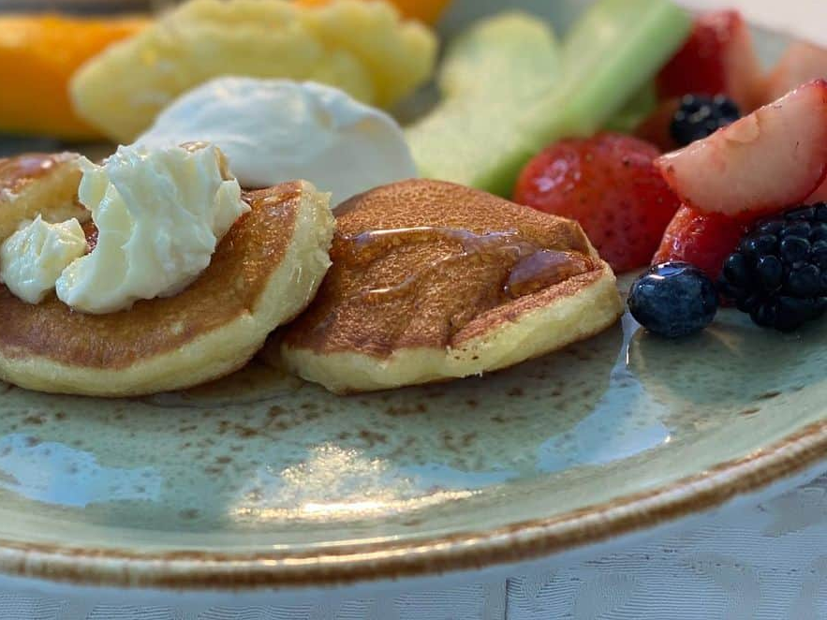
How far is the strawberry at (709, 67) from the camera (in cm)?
79.9
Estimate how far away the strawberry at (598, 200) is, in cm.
74.5
